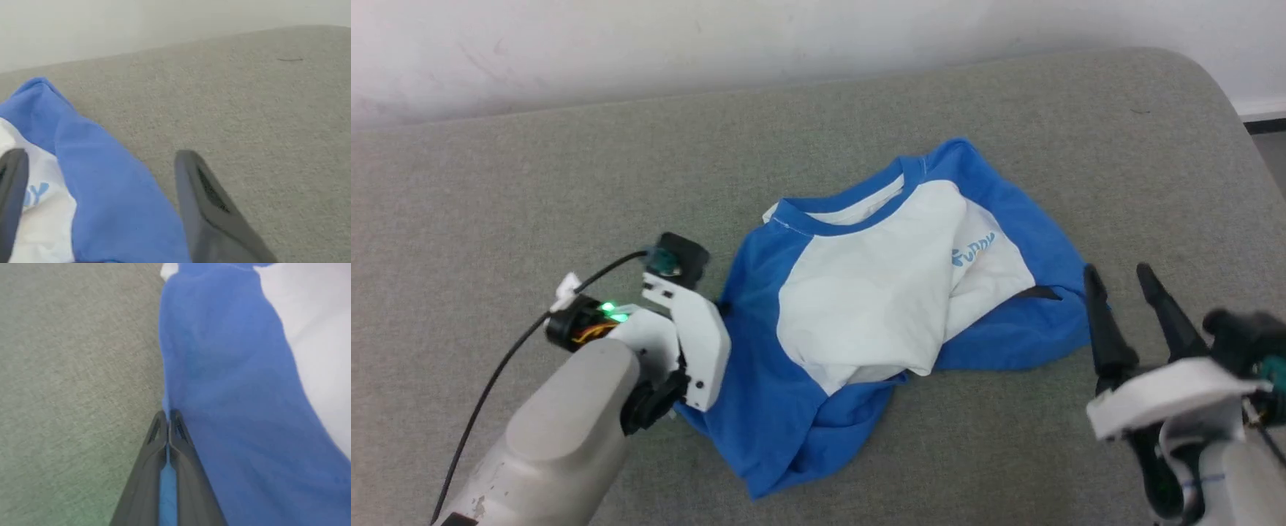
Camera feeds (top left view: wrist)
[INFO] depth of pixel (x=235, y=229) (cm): 8.6
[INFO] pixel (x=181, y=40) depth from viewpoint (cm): 53.0
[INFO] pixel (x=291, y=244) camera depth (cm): 21.1
